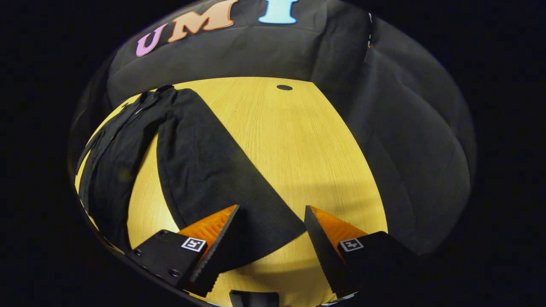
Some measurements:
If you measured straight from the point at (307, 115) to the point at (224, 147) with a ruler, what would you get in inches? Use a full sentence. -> The distance of the point at (307, 115) from the point at (224, 147) is about 8.7 inches.
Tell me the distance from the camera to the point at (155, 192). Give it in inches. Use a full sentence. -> From where the picture was taken, the point at (155, 192) is about 6.2 inches away.
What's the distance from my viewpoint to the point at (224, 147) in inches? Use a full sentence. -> The point at (224, 147) has a depth from the camera of 8.9 inches.
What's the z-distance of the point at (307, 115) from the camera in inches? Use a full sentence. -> Judging by eye, the point at (307, 115) is 12.5 inches from the camera.
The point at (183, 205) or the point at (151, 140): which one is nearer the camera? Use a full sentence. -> Of the point at (183, 205) and the point at (151, 140), the shallower in depth is the point at (183, 205).
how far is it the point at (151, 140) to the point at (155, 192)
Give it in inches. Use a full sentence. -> From the point at (151, 140) to the point at (155, 192) it is 6.5 inches.
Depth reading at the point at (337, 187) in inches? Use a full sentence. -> The point at (337, 187) lies at roughly 7.7 inches from the camera.
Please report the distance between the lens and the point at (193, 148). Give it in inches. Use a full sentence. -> The depth of the point at (193, 148) is 8.5 inches.
